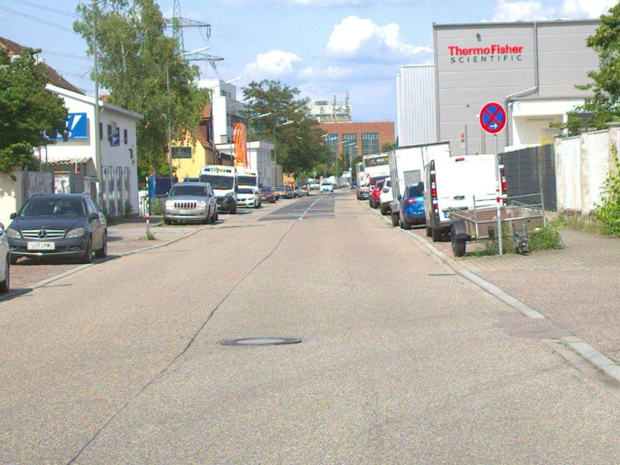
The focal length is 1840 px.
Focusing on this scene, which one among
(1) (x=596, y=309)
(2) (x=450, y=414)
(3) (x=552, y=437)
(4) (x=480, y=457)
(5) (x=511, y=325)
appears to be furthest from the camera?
(1) (x=596, y=309)

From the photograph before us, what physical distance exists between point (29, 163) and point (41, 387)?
38242 mm

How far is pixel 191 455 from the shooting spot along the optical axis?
10464mm

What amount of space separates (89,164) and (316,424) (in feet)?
195

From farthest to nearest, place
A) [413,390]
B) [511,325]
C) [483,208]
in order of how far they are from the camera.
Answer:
[483,208] > [511,325] > [413,390]

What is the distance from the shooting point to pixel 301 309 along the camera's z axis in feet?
71.2

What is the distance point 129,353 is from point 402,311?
4786mm

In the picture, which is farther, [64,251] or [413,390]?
[64,251]

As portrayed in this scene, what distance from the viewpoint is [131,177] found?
76.4 metres

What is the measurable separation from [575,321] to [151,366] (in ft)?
17.4

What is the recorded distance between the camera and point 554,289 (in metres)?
24.2

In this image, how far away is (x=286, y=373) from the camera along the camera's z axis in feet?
48.7

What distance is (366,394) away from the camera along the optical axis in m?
13.3

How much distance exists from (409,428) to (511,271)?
58.2 feet

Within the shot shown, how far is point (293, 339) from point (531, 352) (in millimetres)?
2614

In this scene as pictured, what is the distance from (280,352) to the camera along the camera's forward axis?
1662cm

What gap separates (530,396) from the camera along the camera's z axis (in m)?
13.0

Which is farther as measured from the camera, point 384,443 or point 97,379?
point 97,379

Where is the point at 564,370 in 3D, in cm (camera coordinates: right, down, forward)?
(205, 110, 1480)

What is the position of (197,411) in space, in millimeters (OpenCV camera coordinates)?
(-753, 1195, 12414)

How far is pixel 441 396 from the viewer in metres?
13.1

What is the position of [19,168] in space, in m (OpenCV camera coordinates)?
(-8.22, -1.79, 52.26)

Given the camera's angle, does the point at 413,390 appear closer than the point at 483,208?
Yes
